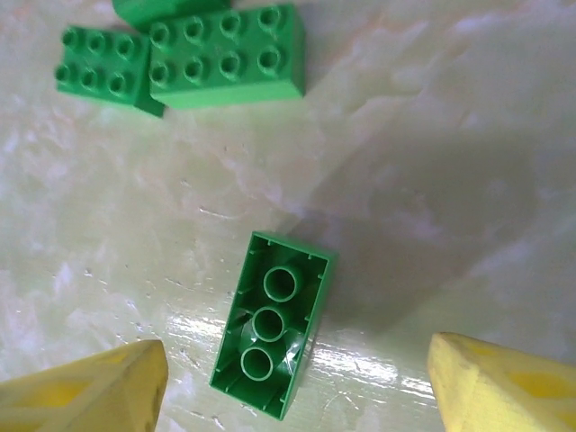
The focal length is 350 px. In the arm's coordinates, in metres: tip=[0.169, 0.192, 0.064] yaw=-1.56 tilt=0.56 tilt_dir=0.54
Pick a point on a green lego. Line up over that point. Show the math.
Green lego: at (274, 335)
Where the gripper would land: (336, 308)
Error right in the picture ≈ -0.021 m
Error up in the picture ≈ -0.007 m
Picture right, in the arm's axes = (cos(yaw), sin(yaw)) = (cos(-1.56), sin(-1.56)) = (0.011, -1.000)
Picture up, in the arm's axes = (-sin(yaw), cos(yaw)) = (1.000, 0.011)
Move = error right × picture right + error up × picture up = -0.021 × (0.011, -1.000) + (-0.007) × (1.000, 0.011) = (-0.007, 0.021) m
Goal = tip + move = (0.169, 0.192) + (-0.007, 0.021) = (0.162, 0.213) m
Length of the move = √((-0.007)² + 0.021²) = 0.022 m
Lined up before moving (within 0.02 m)? 0.022 ≥ 0.02, so no
